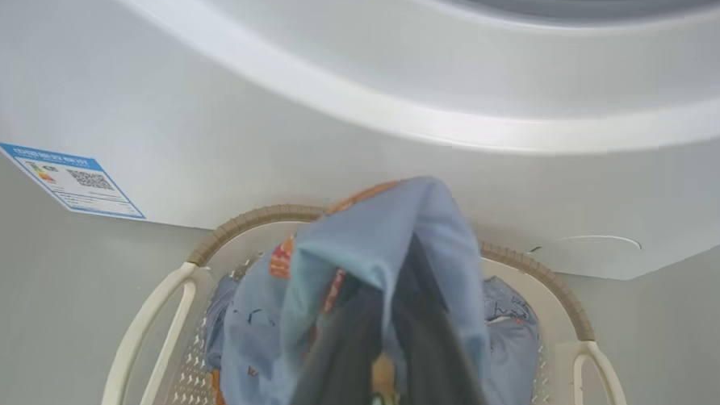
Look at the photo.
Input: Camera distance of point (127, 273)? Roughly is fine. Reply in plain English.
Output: I'd say 37 cm.
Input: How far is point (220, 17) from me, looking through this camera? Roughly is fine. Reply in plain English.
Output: About 17 cm from the camera.
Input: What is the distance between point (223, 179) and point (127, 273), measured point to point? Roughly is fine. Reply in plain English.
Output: Approximately 16 cm.
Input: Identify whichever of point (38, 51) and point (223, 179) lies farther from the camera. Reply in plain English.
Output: Point (223, 179) is more distant.
